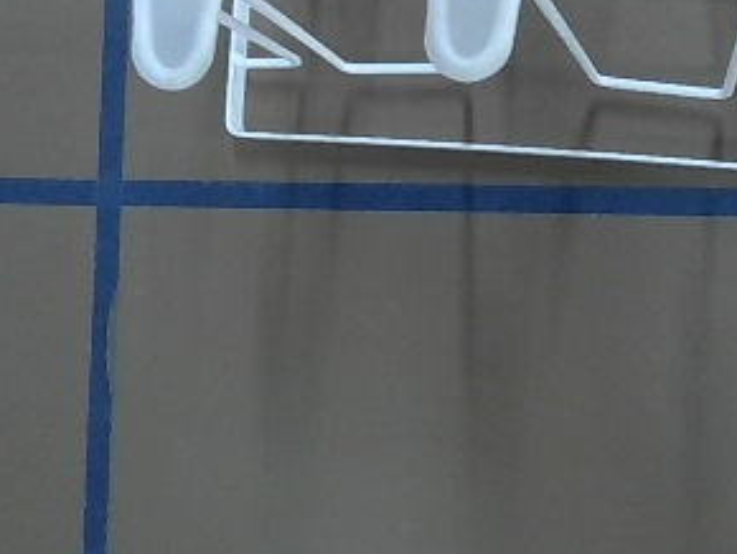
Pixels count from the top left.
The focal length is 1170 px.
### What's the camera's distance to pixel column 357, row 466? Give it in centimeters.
41.9 cm.

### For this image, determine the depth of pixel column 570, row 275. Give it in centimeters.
39.7 cm.

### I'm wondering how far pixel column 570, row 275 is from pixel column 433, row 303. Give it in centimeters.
4.8 cm.

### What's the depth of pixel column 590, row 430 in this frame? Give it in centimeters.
39.9 cm.

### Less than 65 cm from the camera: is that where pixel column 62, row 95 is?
Yes.

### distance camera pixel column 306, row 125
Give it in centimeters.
41.3 cm.

